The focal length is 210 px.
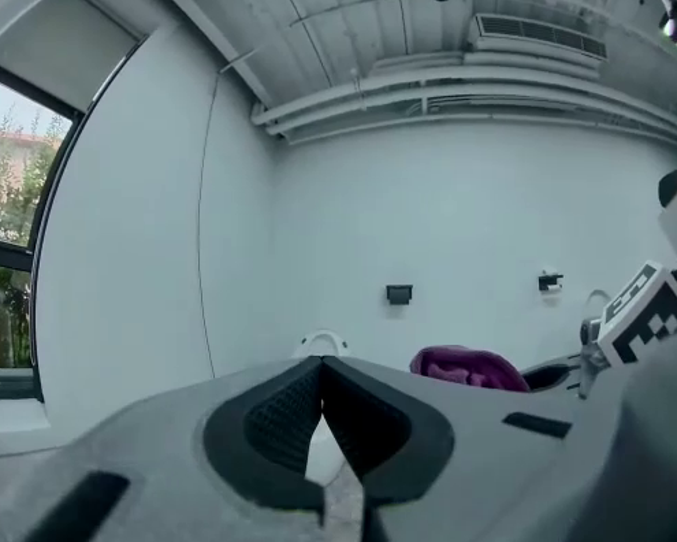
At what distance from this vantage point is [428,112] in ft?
4.76

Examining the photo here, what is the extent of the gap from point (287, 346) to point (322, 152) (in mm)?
1761

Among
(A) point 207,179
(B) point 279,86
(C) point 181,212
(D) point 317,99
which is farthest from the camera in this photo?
(B) point 279,86

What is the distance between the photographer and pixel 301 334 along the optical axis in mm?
1611

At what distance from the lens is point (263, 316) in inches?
65.92

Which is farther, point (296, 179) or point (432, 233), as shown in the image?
point (296, 179)

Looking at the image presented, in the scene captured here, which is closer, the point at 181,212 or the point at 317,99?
the point at 181,212

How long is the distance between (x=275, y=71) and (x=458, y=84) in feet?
4.96

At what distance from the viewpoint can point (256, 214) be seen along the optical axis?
1.60m

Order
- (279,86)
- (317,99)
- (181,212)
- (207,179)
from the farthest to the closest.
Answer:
1. (279,86)
2. (317,99)
3. (207,179)
4. (181,212)

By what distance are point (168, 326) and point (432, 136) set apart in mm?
2302

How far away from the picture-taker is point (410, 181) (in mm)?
1502

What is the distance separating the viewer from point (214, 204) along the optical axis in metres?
1.16

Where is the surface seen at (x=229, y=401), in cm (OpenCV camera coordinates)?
(-3.9, 4.9, 6.4)

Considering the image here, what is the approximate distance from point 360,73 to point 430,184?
3.777 ft

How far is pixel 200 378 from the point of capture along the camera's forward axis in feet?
3.32

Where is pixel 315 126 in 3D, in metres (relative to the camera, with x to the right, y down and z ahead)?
(-0.214, -1.465, 1.804)

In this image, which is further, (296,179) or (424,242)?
(296,179)

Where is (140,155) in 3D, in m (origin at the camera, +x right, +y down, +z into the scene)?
(-0.949, -0.550, 0.646)

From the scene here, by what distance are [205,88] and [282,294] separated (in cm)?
169.9

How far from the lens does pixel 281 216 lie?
1769mm

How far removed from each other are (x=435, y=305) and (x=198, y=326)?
1.53 metres

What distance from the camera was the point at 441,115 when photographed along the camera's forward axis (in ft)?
4.62
